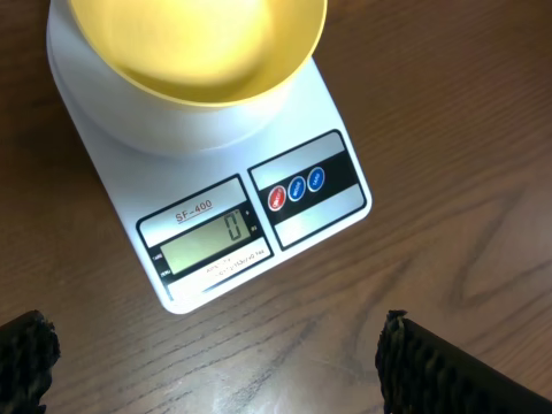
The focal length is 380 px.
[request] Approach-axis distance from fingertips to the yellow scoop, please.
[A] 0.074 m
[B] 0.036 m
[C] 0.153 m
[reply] C
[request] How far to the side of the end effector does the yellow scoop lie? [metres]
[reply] 0.008 m to the left
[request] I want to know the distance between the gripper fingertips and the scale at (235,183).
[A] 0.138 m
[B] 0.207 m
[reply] A
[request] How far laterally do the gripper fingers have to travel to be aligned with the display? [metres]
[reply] 0.002 m to the right
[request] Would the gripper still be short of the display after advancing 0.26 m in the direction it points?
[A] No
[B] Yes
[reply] A
